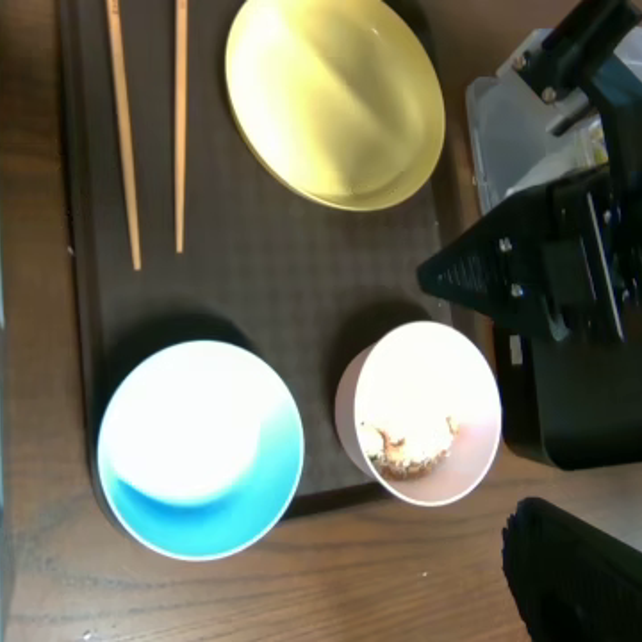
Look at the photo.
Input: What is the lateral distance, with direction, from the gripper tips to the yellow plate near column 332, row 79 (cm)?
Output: 7.3 centimetres right
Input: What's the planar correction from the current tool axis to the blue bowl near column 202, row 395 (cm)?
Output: 2.1 centimetres left, then 12.9 centimetres down
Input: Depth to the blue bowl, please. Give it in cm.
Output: 36.4 centimetres
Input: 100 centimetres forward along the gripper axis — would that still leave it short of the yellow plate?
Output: No
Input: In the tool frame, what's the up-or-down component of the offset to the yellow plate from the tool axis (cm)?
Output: 4.4 centimetres up
